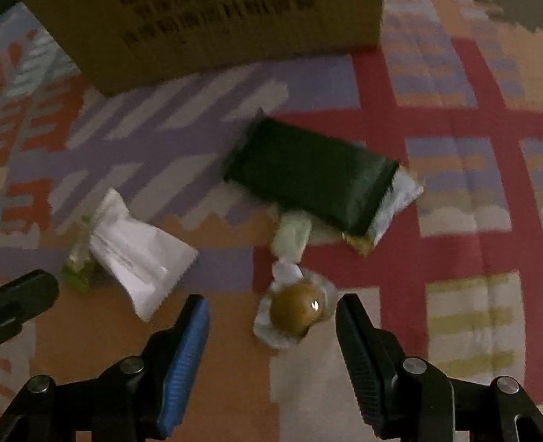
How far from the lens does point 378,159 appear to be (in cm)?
17.3

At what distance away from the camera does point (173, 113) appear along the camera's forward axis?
8.88 inches

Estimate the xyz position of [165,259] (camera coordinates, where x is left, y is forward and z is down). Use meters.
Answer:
(0.059, 0.180, 0.022)

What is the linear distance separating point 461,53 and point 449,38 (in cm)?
1.8

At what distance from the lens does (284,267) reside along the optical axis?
6.52 inches

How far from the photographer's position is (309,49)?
0.692ft

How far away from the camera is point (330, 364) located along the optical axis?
154mm

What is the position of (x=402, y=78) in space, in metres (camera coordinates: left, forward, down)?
(-0.091, 0.202, -0.098)

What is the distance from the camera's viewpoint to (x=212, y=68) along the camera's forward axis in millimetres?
227

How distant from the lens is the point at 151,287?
17.4cm

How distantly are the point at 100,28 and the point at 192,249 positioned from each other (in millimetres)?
162

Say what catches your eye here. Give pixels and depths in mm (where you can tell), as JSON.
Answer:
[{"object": "dark green flat packet", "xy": [311, 176], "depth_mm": 173}, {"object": "patterned cloth-covered table", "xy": [510, 327], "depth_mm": 140}, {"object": "round brown clear-wrapped sweet", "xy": [295, 311]}]

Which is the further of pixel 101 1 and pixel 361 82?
pixel 361 82

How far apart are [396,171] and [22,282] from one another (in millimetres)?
184

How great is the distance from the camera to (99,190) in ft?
0.71

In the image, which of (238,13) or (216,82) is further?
(216,82)

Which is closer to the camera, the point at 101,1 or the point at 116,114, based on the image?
the point at 101,1

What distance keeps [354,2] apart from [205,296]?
0.20 m
